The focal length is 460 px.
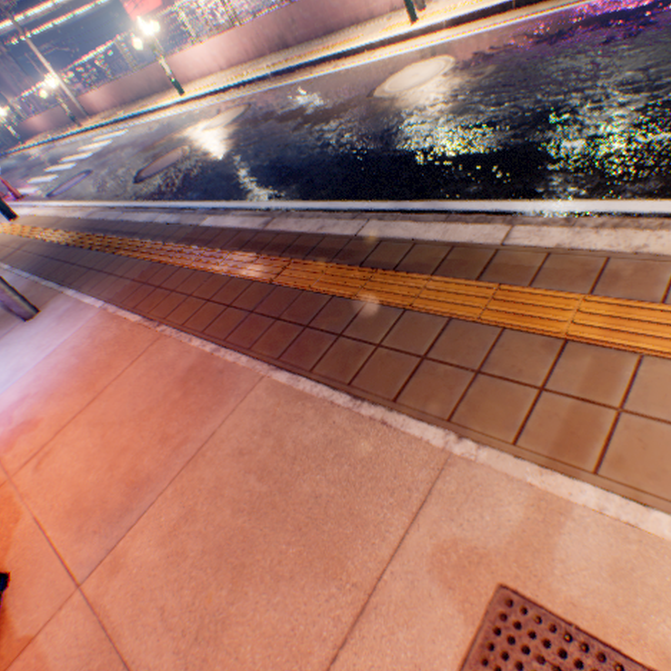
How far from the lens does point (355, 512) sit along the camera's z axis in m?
2.14

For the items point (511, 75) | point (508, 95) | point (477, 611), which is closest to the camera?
point (477, 611)

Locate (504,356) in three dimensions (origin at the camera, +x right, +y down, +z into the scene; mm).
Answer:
(904, 112, 2374)

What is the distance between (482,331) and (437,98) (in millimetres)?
4947

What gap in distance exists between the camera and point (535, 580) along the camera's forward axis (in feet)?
5.34

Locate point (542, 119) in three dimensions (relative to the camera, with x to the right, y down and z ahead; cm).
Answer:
(213, -221, 448)

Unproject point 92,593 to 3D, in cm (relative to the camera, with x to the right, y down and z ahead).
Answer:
(-125, 134, 252)

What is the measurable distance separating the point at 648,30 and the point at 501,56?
1.93 metres

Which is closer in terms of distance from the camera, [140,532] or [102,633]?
[102,633]

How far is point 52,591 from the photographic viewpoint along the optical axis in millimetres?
2648

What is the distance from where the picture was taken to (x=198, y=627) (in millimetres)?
2108

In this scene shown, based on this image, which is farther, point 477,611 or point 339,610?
point 339,610

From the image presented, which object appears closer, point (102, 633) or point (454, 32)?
point (102, 633)

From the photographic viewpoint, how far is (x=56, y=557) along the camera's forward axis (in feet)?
9.26

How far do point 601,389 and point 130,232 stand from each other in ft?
22.0

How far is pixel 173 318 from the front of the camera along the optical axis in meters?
4.36

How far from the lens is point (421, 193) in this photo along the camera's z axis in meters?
4.47

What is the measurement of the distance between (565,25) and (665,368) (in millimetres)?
6431

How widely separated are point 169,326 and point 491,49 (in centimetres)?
628

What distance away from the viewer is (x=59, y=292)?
6333 mm

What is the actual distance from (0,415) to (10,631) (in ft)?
8.08

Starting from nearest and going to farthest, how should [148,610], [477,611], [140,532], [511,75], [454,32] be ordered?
[477,611] → [148,610] → [140,532] → [511,75] → [454,32]

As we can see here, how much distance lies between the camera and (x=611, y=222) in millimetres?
3006
